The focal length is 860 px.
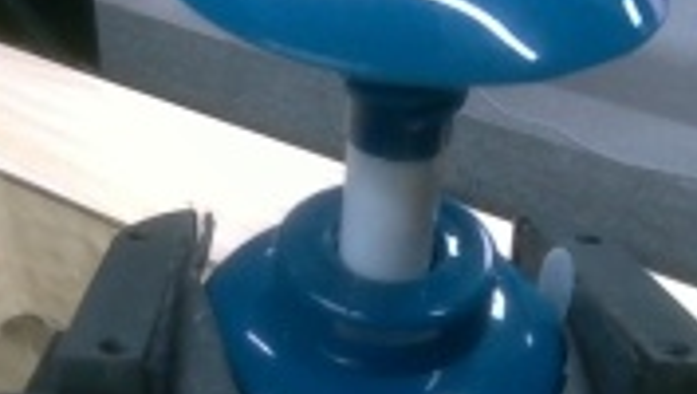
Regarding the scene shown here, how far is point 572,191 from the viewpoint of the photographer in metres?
1.622

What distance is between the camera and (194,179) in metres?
0.434

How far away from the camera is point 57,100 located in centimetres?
48.6

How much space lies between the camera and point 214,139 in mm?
462

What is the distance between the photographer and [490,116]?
1.770 metres

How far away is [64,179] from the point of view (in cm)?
42.7

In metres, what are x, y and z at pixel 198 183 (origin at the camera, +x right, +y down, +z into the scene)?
(-0.077, -0.007, 0.432)

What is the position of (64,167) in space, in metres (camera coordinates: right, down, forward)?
(-0.148, -0.015, 0.435)

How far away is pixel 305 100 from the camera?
5.886 ft

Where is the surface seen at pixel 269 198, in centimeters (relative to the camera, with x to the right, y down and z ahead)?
(-4.0, 0.1, 42.6)

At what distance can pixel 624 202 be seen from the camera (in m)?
1.596

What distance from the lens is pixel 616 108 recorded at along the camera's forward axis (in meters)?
1.819
